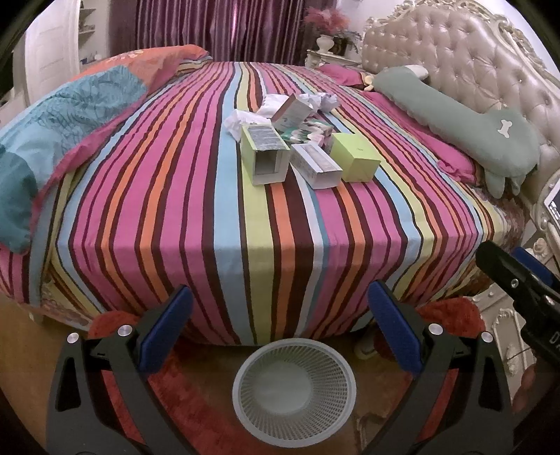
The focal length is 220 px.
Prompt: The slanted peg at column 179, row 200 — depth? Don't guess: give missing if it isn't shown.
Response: missing

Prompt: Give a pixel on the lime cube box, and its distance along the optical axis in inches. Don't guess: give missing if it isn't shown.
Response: column 355, row 158, 11.5 inches

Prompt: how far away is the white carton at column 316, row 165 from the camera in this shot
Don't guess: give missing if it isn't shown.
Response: 11.4 inches

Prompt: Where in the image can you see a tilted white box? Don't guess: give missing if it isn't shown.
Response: column 292, row 111

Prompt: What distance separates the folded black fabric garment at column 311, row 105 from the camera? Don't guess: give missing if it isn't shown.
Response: missing

